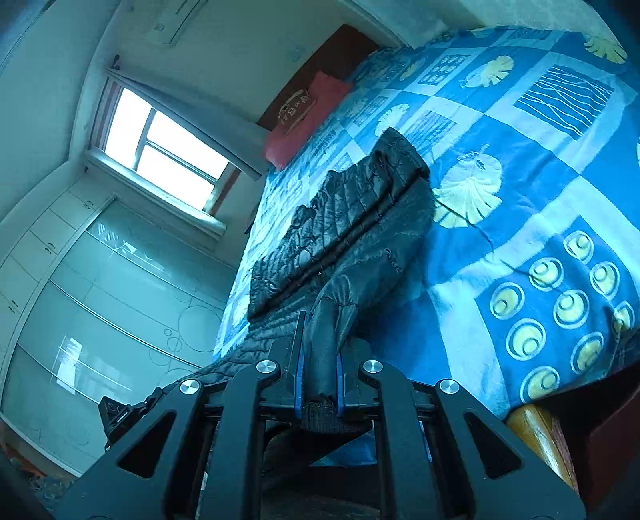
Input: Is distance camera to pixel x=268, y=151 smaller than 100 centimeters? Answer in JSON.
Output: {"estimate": false}
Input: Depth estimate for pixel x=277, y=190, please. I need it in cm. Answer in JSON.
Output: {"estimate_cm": 138.6}
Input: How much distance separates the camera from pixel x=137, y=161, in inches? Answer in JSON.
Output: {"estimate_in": 81.6}
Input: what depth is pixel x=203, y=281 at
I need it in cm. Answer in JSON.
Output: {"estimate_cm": 255.1}
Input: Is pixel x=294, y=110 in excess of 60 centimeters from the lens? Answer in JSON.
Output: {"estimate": true}
